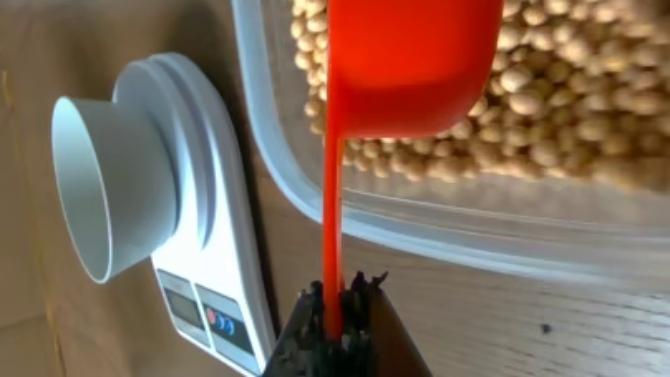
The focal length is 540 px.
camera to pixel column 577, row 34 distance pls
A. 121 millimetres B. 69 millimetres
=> A.
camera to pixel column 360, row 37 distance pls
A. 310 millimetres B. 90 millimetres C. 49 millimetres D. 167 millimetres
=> B.
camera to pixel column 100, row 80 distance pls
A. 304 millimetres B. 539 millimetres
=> B.
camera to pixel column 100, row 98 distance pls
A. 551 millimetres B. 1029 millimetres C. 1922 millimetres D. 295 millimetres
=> A.
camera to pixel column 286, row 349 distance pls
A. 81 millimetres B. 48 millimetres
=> A.
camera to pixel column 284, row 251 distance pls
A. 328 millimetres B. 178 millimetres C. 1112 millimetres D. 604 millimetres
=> A.
